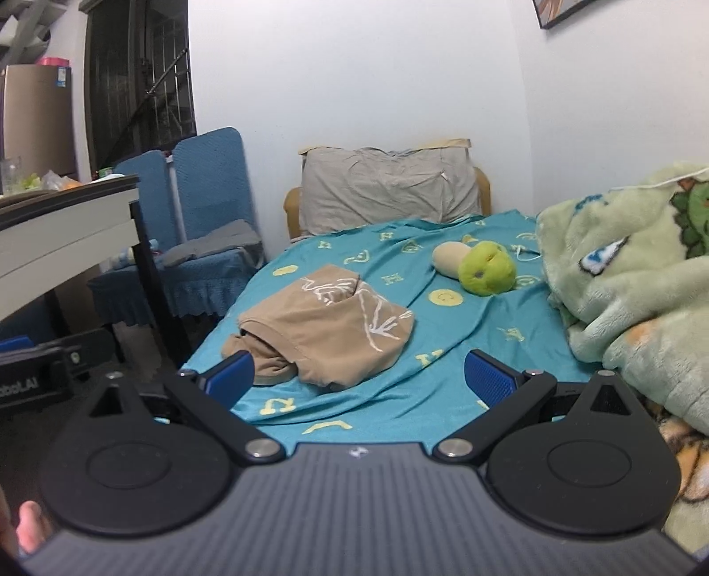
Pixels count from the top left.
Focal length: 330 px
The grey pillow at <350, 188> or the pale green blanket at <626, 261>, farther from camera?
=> The grey pillow.
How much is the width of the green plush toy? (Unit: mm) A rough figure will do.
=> Around 96 mm.
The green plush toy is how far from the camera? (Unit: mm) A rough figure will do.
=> Around 603 mm.
